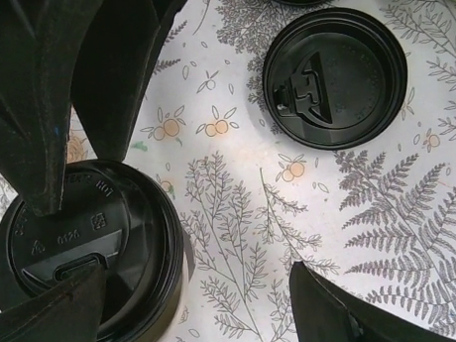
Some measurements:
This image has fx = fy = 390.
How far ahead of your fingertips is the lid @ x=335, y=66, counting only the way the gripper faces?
0.168 metres
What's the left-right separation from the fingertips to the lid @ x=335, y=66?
right: 0.092 metres
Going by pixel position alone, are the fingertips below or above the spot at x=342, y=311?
above
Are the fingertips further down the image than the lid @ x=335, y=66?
yes
